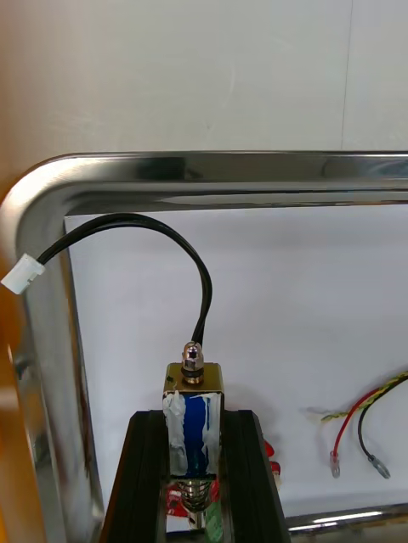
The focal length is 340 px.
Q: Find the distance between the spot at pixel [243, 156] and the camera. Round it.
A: 0.13 m
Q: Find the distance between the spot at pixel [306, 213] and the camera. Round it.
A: 0.17 m
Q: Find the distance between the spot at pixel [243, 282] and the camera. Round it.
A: 0.18 m
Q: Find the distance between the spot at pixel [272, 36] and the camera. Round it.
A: 0.15 m
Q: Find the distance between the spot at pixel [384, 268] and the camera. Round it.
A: 0.18 m
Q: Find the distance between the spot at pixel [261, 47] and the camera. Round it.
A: 0.15 m
